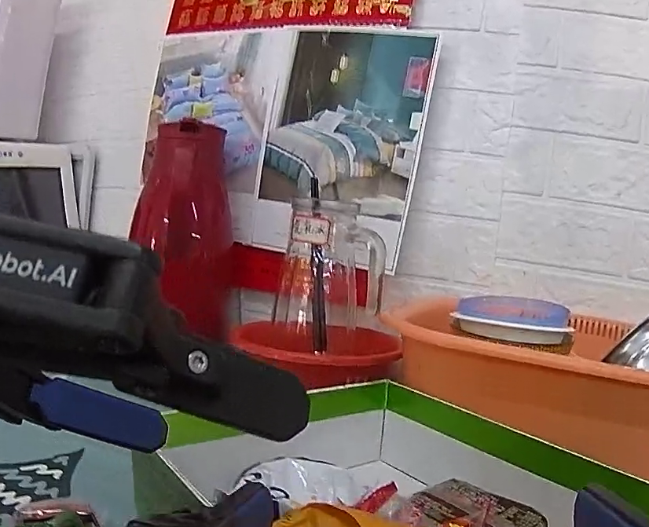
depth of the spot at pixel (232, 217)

73.2cm

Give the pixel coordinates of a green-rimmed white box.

(502, 433)

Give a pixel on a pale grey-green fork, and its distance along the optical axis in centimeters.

No pale grey-green fork in this image

